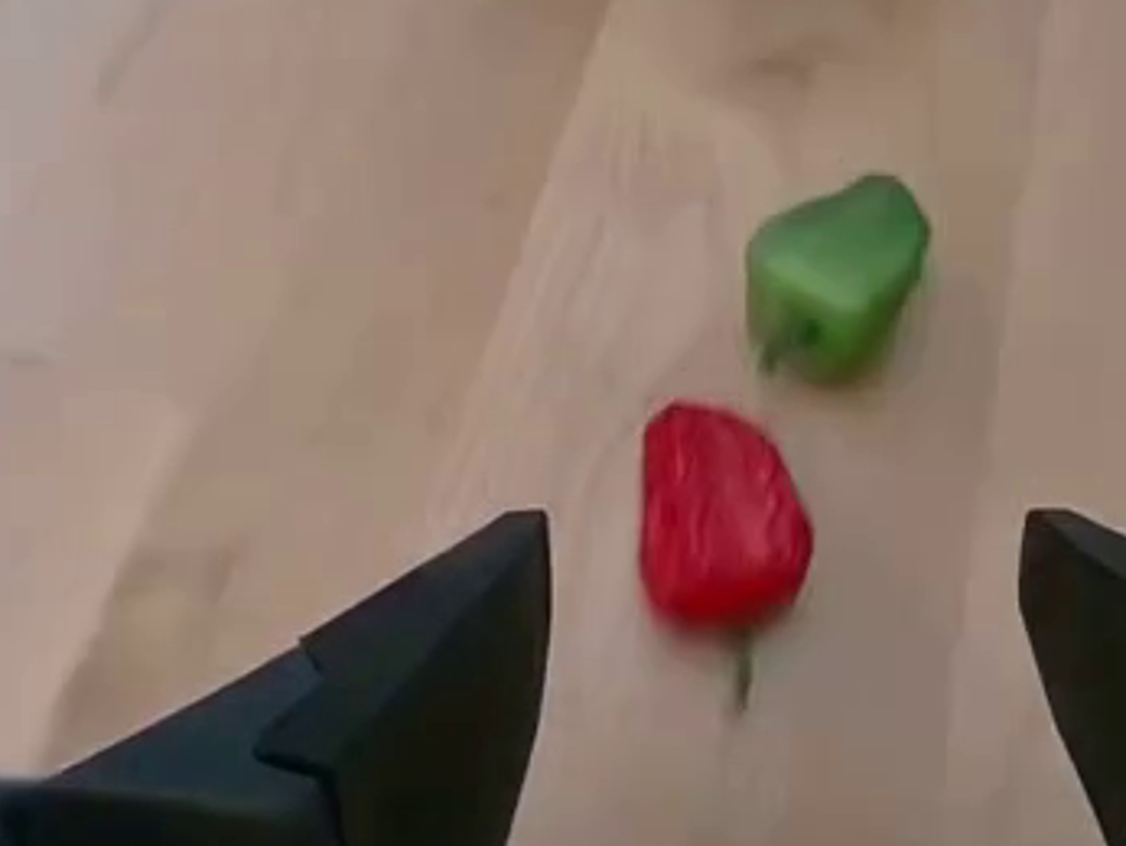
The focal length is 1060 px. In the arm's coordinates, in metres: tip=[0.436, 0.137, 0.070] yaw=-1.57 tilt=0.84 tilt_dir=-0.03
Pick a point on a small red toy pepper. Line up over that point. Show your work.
Small red toy pepper: pixel (727, 518)
Where the gripper would land: (749, 713)
Offset right in the image: about -0.004 m
Offset up in the image: about 0.024 m
Image right, in the arm's axes = (cos(yaw), sin(yaw)) = (cos(-1.57), sin(-1.57)) = (0.001, -1.000)
Image up, in the arm's axes = (-sin(yaw), cos(yaw)) = (1.000, 0.001)
Move = offset right * image right + offset up * image up = -0.004 * (0.001, -1.000) + 0.024 * (1.000, 0.001) = (0.024, 0.004) m
Target = tip + move = (0.436, 0.137) + (0.024, 0.004) = (0.460, 0.141) m
Length of the move = sqrt(0.024^2 + 0.004^2) = 0.024 m
Already lined up (within 0.02 m)? 0.024 >= 0.02, so no
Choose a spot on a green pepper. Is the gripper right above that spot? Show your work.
Green pepper: pixel (834, 258)
Where the gripper would land: (749, 713)
Offset right in the image: about 0.014 m
Offset up in the image: about 0.070 m
Image right, in the arm's axes = (cos(yaw), sin(yaw)) = (cos(-1.57), sin(-1.57)) = (0.001, -1.000)
Image up, in the arm's axes = (-sin(yaw), cos(yaw)) = (1.000, 0.001)
Move = offset right * image right + offset up * image up = 0.014 * (0.001, -1.000) + 0.070 * (1.000, 0.001) = (0.070, -0.014) m
Target = tip + move = (0.436, 0.137) + (0.070, -0.014) = (0.506, 0.123) m
Length of the move = sqrt(0.070^2 + (-0.014)^2) = 0.071 m
Lined up (within 0.02 m)? 0.071 >= 0.02, so no
